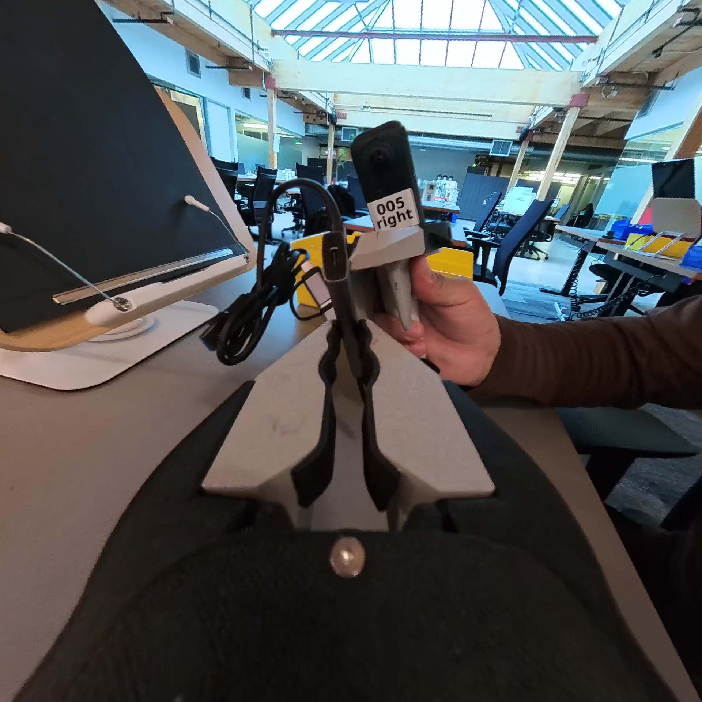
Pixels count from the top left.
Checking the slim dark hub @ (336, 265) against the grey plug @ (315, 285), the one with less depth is the slim dark hub.
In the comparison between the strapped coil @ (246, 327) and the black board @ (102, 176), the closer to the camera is the strapped coil.
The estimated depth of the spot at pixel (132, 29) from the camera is 4827 mm.
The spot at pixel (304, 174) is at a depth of 4230 mm.
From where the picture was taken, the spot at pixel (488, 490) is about 64 mm away.
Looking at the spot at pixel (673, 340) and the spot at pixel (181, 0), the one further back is the spot at pixel (181, 0).
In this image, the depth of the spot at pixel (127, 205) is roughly 279 mm.
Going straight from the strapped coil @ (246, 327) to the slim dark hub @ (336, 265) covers 73 mm.
